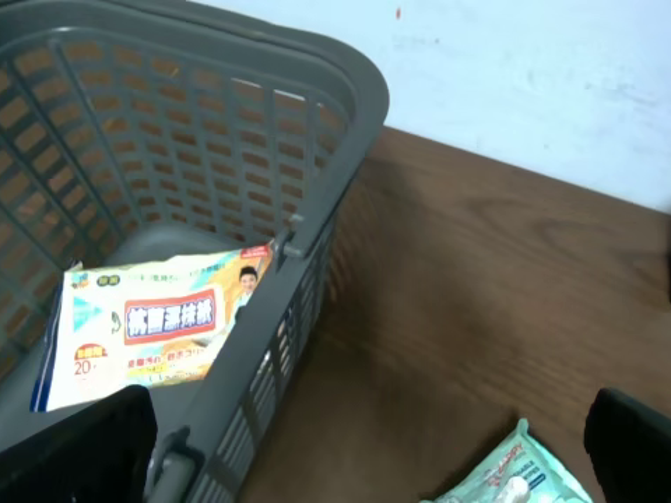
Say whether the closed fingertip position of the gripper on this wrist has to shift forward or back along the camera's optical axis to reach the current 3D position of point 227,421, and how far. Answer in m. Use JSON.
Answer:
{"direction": "forward", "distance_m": 0.075}

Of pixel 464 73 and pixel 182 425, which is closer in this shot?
pixel 182 425

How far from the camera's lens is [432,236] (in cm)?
55.5

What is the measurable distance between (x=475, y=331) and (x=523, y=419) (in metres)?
0.107

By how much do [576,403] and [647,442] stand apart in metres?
0.431

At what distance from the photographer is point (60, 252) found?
432 mm

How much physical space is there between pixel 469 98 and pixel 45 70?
0.457 metres

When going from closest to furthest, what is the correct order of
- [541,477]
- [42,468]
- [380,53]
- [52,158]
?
[42,468], [541,477], [52,158], [380,53]

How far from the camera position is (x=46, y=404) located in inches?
16.00

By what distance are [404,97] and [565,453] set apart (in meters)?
0.471

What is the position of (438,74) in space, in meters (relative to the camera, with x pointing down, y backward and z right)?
(-0.227, -0.574, 0.133)

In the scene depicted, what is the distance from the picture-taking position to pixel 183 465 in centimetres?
15.5

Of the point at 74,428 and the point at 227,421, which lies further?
the point at 227,421

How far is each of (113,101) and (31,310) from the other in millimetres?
199

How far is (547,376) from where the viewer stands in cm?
45.4

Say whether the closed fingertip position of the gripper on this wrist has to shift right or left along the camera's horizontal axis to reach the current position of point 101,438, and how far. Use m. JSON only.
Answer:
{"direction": "left", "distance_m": 0.048}

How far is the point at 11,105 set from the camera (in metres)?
0.354

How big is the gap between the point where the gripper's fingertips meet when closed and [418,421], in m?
0.367

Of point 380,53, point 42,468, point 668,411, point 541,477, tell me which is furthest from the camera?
point 380,53

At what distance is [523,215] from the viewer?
57.5 centimetres

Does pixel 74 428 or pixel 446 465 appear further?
pixel 446 465

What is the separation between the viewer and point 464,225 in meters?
0.566

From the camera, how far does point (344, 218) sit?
57.1cm

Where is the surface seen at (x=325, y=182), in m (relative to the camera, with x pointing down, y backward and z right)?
(-0.035, -0.229, -0.005)

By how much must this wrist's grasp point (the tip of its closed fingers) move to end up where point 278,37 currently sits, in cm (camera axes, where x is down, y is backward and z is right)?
(-17.7, -20.9, -4.3)

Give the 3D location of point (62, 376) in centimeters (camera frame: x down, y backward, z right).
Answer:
(10.9, -41.0, -23.7)

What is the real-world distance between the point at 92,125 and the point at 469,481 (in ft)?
1.472
